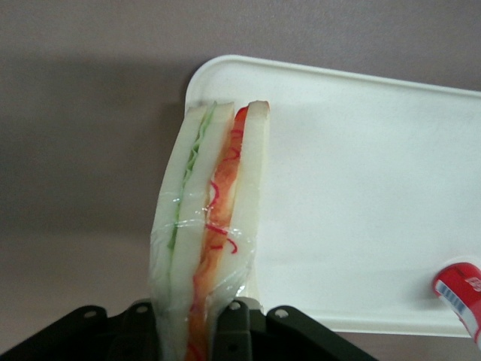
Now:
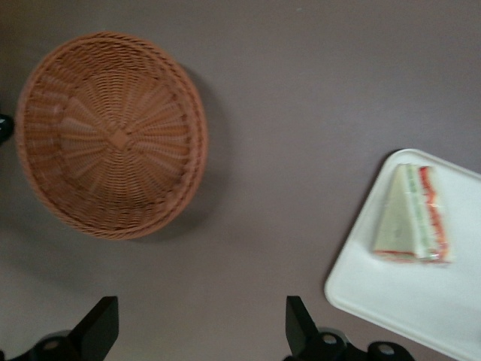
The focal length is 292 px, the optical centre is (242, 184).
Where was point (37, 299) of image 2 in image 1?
out of view
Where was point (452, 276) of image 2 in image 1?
[353, 238]
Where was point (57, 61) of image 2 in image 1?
out of view
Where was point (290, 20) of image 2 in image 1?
out of view
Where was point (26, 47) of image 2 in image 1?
out of view
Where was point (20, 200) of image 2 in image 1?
out of view
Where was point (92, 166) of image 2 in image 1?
out of view
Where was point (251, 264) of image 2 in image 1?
[57, 306]
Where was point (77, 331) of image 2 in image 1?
on the gripper
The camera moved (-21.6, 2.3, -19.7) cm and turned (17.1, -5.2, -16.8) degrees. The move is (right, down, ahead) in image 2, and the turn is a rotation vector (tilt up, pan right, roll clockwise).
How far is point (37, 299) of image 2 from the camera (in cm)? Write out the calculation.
Same point in image 1: out of view, so can't triangulate
Depth ≈ 51.6 cm
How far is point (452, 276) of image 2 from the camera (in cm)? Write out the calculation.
Same point in image 1: (353, 238)
Lens distortion: small
Without the rotation = (353, 238) rotated by (-17.1, 5.2, 16.8) degrees = (363, 381)
Parallax in y = 381 - 276 = 105 px
Pixels from centre = 381 - 184 = 197 px
Depth = (focal length * move down - pixels from centre * move ahead) / parallax = (292 * 2.3 - 197 * (-19.7)) / 105 = (671.6 - (-3880.9)) / 105 = 4552.5 / 105 = 43.4 cm
